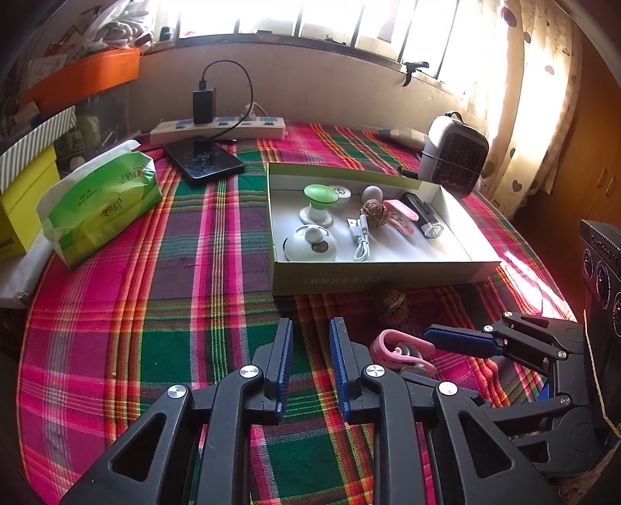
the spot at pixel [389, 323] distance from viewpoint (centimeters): 16.1
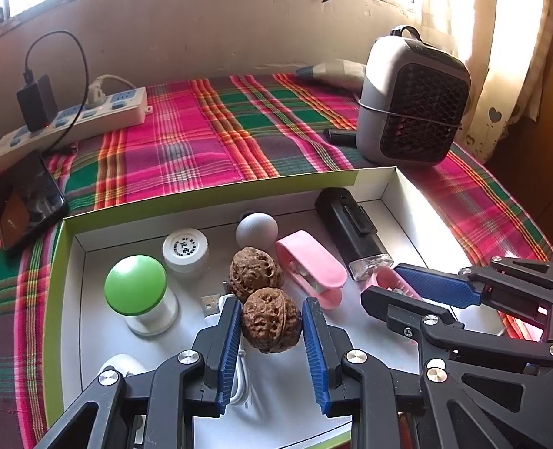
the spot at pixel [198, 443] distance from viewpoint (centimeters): 9.1
